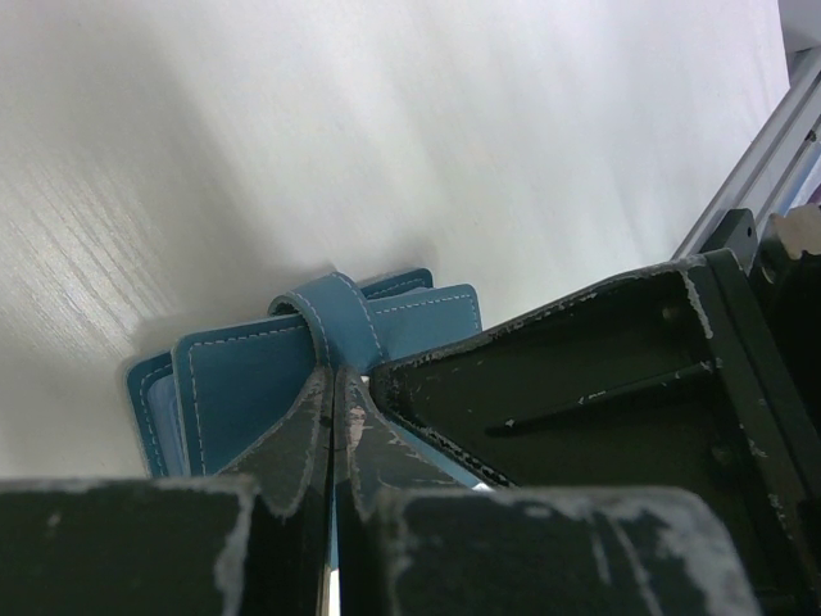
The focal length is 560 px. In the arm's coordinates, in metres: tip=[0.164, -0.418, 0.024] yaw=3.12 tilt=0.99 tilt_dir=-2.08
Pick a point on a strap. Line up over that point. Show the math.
Strap: at (326, 300)
Where the gripper would land: (297, 370)
Offset right in the picture ≈ -0.002 m
Offset up in the picture ≈ 0.021 m
Picture right, in the arm's axes = (cos(yaw), sin(yaw)) = (cos(3.12), sin(3.12)) = (-1.000, 0.022)
Picture up, in the arm's axes = (-sin(yaw), cos(yaw)) = (-0.022, -1.000)
Move = offset right × picture right + offset up × picture up = -0.002 × (-1.000, 0.022) + 0.021 × (-0.022, -1.000) = (0.002, -0.021) m
New position = tip + move = (0.164, -0.418) + (0.002, -0.021) = (0.166, -0.439) m
Length of the move = √(0.002² + (-0.021)²) = 0.021 m
Lined up already (within 0.02 m)? 0.021 ≥ 0.02, so no
